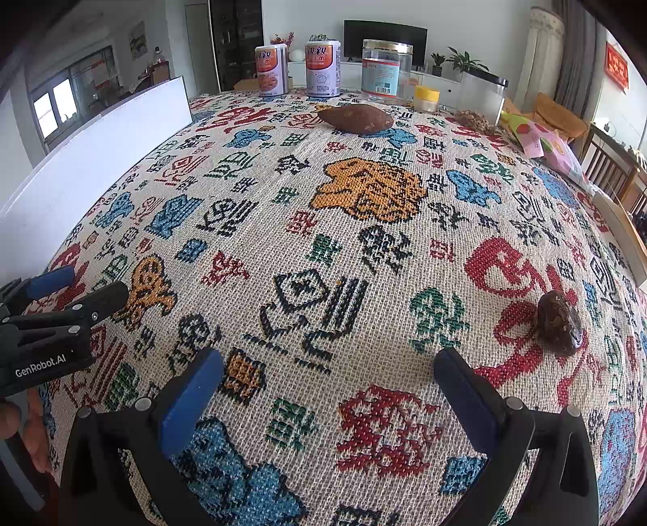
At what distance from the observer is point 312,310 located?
0.127 meters

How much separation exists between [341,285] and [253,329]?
0.052 meters

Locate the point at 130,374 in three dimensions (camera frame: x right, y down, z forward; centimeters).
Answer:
(-11.1, 5.4, 10.0)

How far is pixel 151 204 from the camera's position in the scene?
7.55 inches

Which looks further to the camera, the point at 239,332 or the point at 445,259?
the point at 445,259

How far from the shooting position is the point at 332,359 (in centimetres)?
11.1

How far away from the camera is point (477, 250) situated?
0.152 m

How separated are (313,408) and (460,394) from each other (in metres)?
0.062

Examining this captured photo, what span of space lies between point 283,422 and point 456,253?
14.4 centimetres

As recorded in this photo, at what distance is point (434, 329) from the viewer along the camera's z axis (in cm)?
11.9

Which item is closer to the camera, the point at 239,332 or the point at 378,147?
the point at 239,332

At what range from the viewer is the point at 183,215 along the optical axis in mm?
177

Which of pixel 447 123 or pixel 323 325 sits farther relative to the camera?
pixel 447 123

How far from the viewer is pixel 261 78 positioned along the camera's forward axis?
372mm

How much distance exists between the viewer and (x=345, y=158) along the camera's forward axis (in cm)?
22.2

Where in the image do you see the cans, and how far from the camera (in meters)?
[321, 70], 0.330 meters

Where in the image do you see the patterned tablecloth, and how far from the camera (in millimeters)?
(364, 227), 163 millimeters

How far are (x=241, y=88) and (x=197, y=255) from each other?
3126 millimetres

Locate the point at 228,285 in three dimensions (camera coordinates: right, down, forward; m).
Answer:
(-0.057, 0.004, 0.136)
